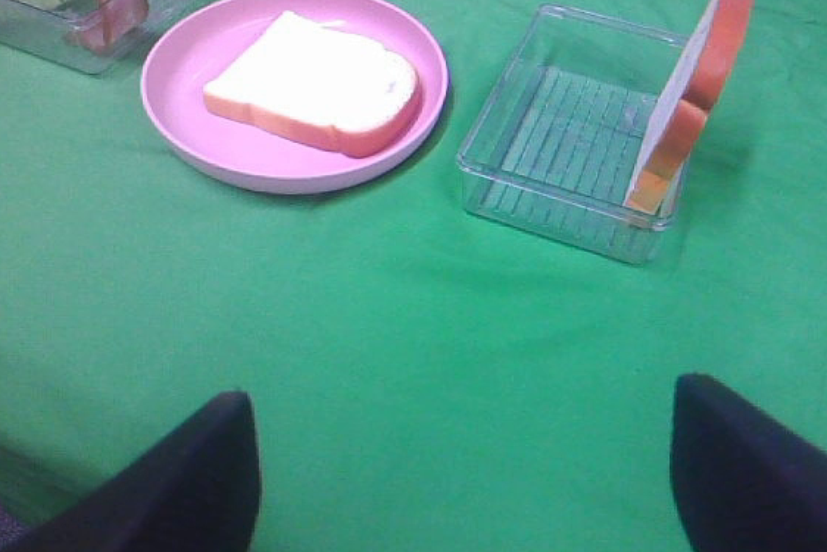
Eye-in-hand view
(1) how far left or right do the fingers have to go to be in line with the slice at (692,92)
Solution: right: 0.134 m
(2) Distance the end effector must still advance to draw even with the slice at (692,92)?
Solution: 0.297 m
(3) Determine if the end effector, advanced 0.3 m along its pointing direction, would still be short of the plate at (240,155). Return a boolean.
Solution: true
(4) Gripper needs to go left or right to reach the plate at (240,155)?
Solution: left
(5) Is the bread at (318,86) less than 0.9 m from the gripper's fingertips? Return a boolean.
Solution: true
